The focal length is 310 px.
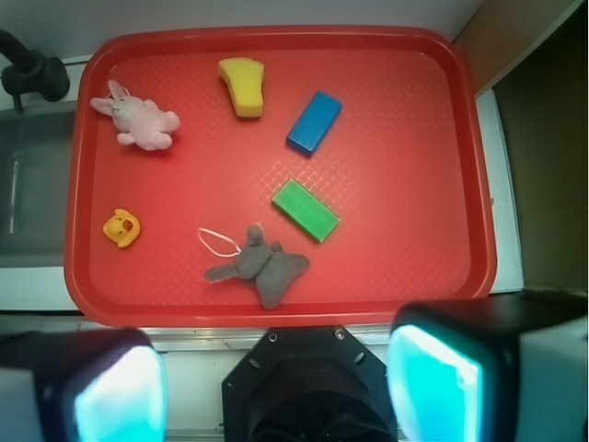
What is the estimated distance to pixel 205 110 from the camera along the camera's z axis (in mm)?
303

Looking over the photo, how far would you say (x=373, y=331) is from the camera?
0.905ft

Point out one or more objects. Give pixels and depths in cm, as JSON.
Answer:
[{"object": "blue block", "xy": [314, 122], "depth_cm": 29.2}, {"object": "green block", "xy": [306, 209], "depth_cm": 28.1}, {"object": "small yellow duck", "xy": [121, 228], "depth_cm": 28.2}, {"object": "pink plush rabbit", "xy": [140, 120], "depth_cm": 27.6}, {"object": "yellow sponge", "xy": [243, 87], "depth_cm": 28.5}, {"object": "red tray", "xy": [414, 183], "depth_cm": 29.7}]

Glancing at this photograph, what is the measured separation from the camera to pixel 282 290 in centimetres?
26.3

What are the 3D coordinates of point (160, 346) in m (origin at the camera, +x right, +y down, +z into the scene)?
(-0.112, 0.113, 0.279)

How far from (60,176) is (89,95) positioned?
3.58 inches

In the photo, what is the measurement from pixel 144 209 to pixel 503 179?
36.9cm

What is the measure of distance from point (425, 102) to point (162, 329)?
0.34 m

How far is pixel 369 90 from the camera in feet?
1.00

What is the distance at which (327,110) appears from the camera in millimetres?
293

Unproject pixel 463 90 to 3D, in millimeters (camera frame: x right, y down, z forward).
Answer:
(187, -138, 296)

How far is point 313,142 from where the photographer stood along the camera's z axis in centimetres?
29.0

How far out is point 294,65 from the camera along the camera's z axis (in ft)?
1.01

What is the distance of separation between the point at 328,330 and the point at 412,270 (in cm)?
10.1

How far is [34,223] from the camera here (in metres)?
0.31
